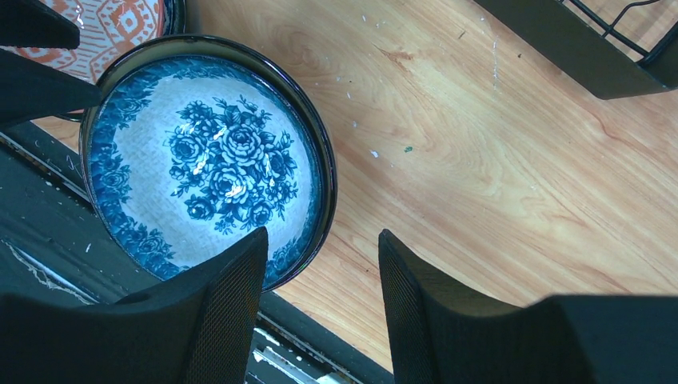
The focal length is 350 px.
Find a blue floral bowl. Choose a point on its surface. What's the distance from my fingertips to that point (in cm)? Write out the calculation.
Where the fingertips would meet: at (322, 235), depth ≈ 14.9 cm
Blue floral bowl: at (205, 150), depth ≈ 19.1 cm
Ahead = object depth - fingertip depth = 19.1 - 14.9 = 4.2 cm
Right of the fingertips ≈ -6.6 cm
Down from the fingertips ≈ -4.2 cm
Straight-line distance = sqrt(ahead^2 + right^2 + down^2) = sqrt(4.2^2 + (-6.6)^2 + (-4.2)^2) = 8.9 cm
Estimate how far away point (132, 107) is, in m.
0.166
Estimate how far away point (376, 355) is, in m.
0.283
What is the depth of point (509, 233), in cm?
26.1
